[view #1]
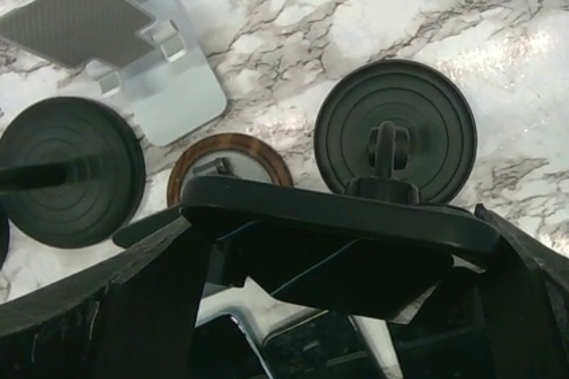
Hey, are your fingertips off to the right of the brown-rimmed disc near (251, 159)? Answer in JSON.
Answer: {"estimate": true}
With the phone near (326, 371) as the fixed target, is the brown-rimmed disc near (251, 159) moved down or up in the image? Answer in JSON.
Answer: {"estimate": "down"}
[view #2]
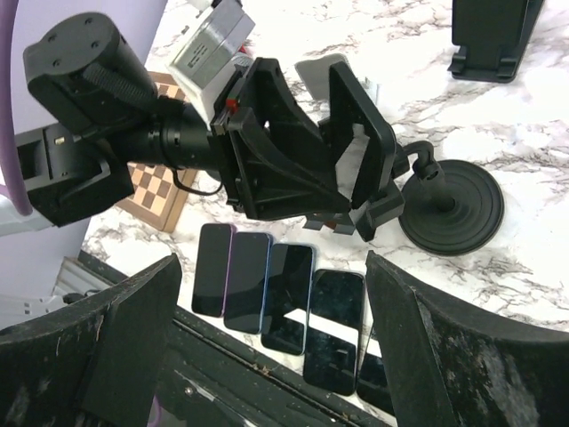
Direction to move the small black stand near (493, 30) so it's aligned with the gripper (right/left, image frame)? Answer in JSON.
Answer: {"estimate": "left"}
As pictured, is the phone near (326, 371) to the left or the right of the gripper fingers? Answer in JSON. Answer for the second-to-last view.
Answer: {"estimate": "left"}
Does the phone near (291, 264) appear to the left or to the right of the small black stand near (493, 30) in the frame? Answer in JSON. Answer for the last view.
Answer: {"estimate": "left"}
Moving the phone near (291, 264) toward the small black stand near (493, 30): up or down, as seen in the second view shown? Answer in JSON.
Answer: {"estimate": "up"}
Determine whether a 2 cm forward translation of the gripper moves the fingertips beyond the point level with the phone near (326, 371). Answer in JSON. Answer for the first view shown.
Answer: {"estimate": false}
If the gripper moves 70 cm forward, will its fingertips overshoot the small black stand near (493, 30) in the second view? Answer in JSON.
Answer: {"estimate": true}
